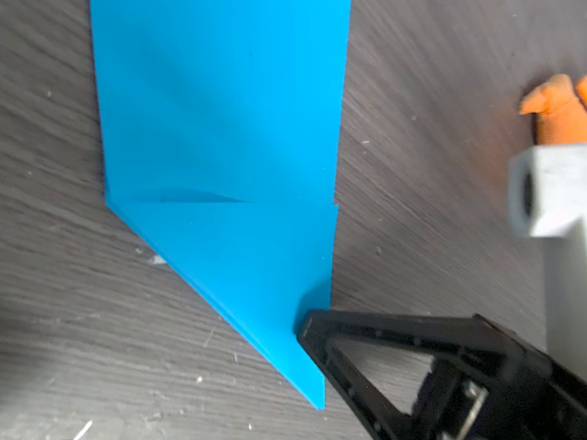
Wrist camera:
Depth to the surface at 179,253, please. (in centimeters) 13.7
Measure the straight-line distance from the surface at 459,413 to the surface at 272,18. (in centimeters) 15.5
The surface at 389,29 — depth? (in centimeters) 20.4
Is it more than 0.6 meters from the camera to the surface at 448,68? no
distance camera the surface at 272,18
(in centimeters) 15.7
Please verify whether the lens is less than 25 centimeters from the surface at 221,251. yes
